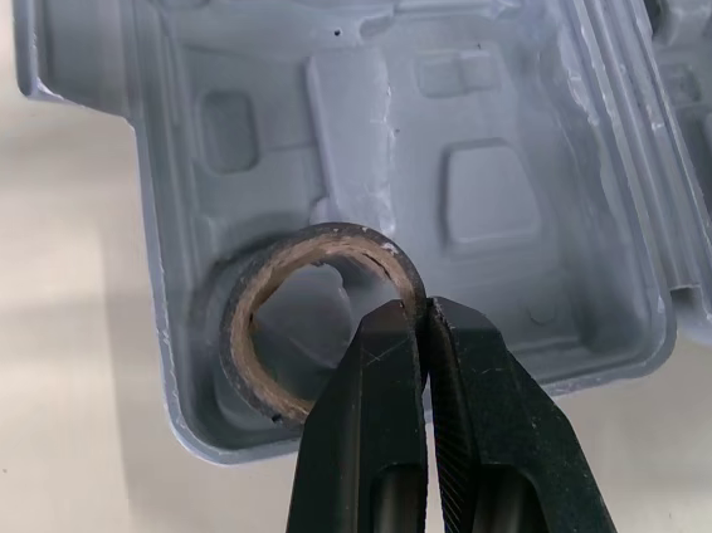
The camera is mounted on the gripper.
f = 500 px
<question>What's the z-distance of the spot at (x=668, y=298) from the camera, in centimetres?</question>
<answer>I'd say 12.0 centimetres.</answer>
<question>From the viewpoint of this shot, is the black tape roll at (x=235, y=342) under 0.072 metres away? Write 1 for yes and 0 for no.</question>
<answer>0</answer>
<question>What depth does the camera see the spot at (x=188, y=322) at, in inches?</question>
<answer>I'd estimate 4.4 inches.</answer>
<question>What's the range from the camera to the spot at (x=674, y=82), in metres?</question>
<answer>Depth: 0.150 metres.</answer>
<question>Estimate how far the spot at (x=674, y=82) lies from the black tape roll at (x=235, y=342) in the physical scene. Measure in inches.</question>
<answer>They're about 5.9 inches apart.</answer>
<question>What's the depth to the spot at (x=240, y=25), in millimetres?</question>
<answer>I'd say 136 millimetres.</answer>
